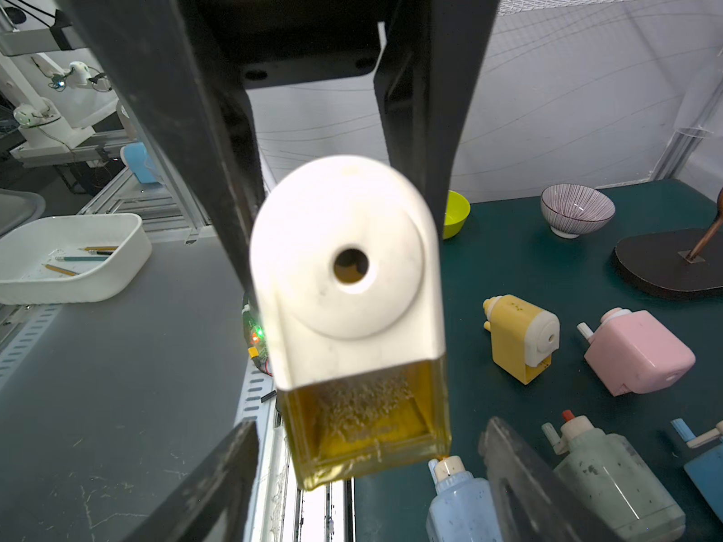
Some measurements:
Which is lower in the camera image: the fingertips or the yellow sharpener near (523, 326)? the fingertips
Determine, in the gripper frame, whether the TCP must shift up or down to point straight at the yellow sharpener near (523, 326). down
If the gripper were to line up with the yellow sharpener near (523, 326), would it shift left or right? right
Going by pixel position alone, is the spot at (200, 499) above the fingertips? no
